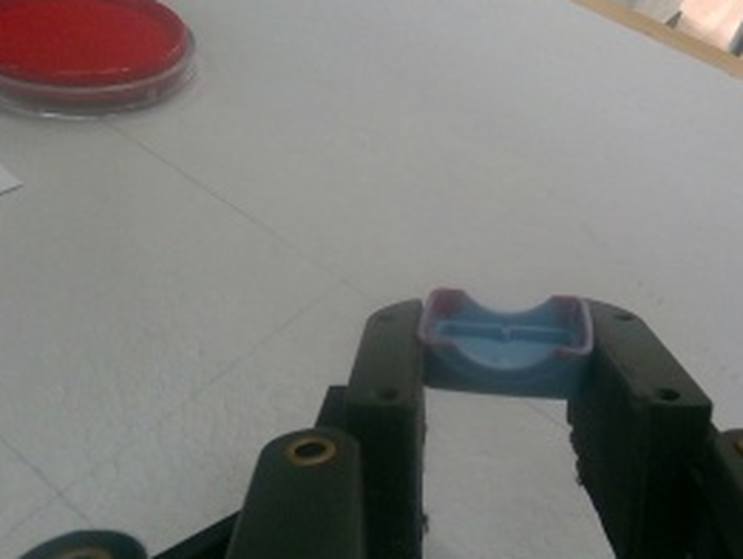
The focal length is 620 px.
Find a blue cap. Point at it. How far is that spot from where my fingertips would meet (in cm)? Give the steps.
Where the fingertips would meet: pixel (492, 353), depth ≈ 11.2 cm
Blue cap: pixel (503, 344), depth ≈ 8.2 cm
Ahead = object depth - fingertip depth = 8.2 - 11.2 = -3.0 cm
Right of the fingertips ≈ -0.1 cm
Down from the fingertips ≈ -0.3 cm
Distance = sqrt(ahead^2 + right^2 + down^2) = sqrt((-3.0)^2 + (-0.1)^2 + (-0.3)^2) = 3.0 cm
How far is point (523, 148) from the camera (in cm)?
26.3
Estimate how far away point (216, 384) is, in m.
0.157
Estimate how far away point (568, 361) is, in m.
0.081
